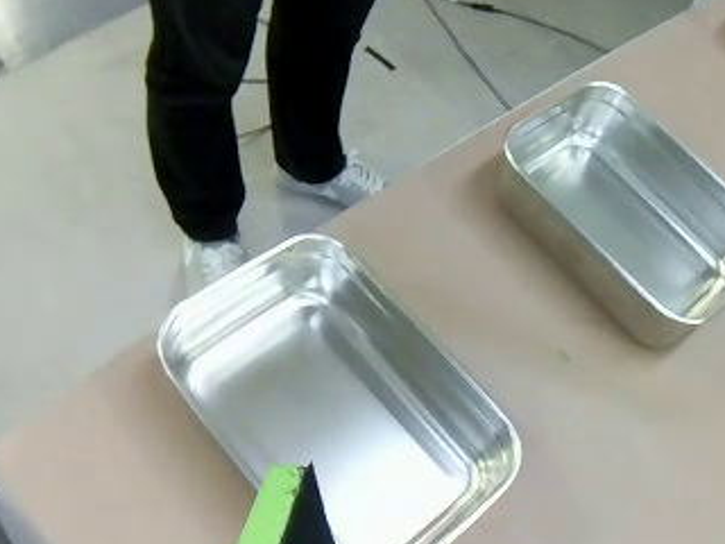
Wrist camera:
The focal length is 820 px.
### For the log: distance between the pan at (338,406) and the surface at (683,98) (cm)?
41 centimetres

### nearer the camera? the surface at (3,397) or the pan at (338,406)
The pan at (338,406)

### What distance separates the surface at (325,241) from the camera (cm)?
47 centimetres

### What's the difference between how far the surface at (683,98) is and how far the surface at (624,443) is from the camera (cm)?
17 centimetres

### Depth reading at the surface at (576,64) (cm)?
193 centimetres

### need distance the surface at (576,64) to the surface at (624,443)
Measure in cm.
161 centimetres

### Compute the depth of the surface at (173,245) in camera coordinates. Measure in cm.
153 centimetres

